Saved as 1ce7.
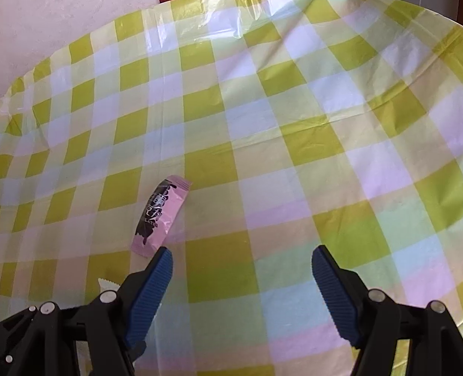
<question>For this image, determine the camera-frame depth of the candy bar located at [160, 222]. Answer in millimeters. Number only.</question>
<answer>201</answer>
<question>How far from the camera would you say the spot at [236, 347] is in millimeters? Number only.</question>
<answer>138</answer>
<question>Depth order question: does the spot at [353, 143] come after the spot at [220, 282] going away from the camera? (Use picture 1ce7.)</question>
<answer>Yes</answer>
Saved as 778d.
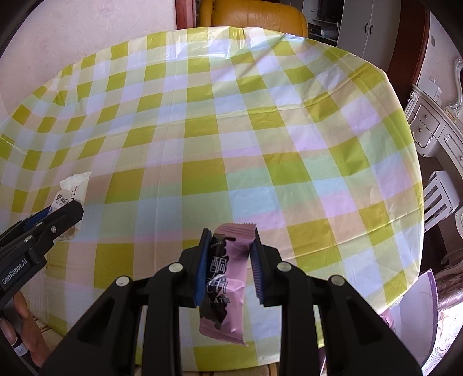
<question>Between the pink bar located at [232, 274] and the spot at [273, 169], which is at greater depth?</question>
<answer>spot at [273, 169]</answer>
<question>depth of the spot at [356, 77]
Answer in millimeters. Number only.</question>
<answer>209</answer>
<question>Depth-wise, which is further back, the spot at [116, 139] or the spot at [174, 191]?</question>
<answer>spot at [116, 139]</answer>
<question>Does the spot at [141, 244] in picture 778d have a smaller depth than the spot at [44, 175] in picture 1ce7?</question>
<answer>Yes</answer>
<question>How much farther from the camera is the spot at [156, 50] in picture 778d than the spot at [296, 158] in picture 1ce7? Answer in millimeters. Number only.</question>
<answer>107</answer>
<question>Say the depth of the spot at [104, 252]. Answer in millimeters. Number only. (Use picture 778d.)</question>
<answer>161</answer>
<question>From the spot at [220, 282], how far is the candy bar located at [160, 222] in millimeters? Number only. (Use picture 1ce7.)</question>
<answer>76</answer>
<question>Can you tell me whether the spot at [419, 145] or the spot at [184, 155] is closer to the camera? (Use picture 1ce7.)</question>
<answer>spot at [419, 145]</answer>
